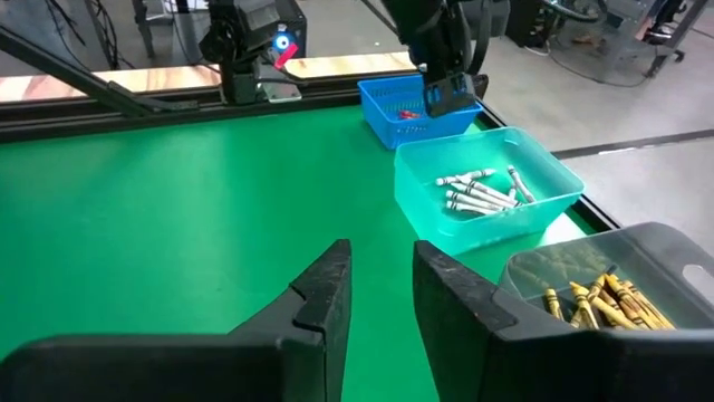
Going straight from the surface at 666,27 to the surface at 708,77 covers 0.57 m.
The estimated depth of the surface at 83,24 from the camera is 1.69 m.
From where the picture was taken, the surface at 286,105 is about 0.56 m away.
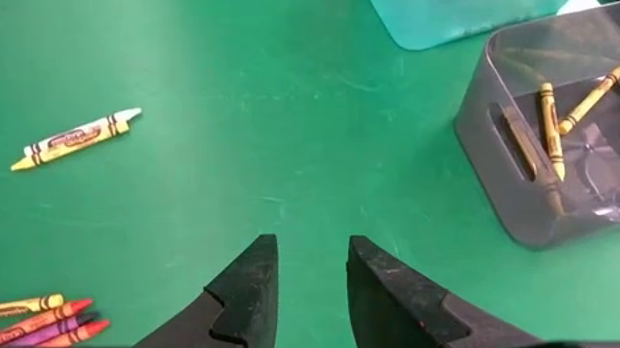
Going straight from the surface at 359,286 to the surface at 42,98 covers 0.35 m.
The estimated depth of the surface at 42,98 from the camera is 0.34 m.
From where the picture was taken, the surface at 368,218 is about 0.31 m away.
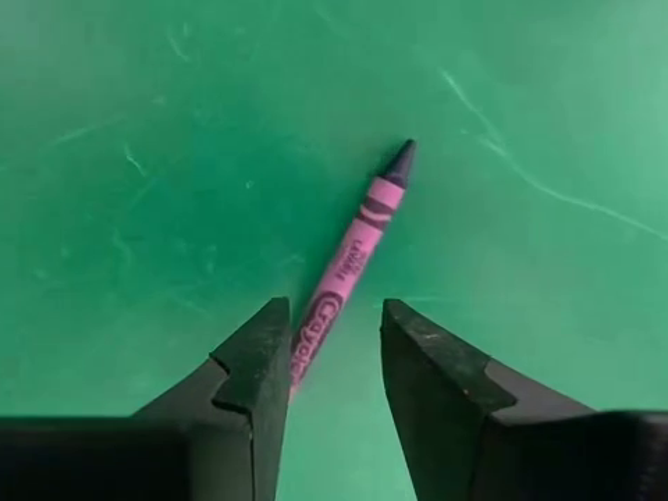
Going straight from the surface at 336,273 to the surface at 75,86 covers 0.08 m.
The estimated depth of the surface at 416,354 from the camera is 0.08 m.
From where the picture was taken, the surface at 444,462 is about 0.07 m away.
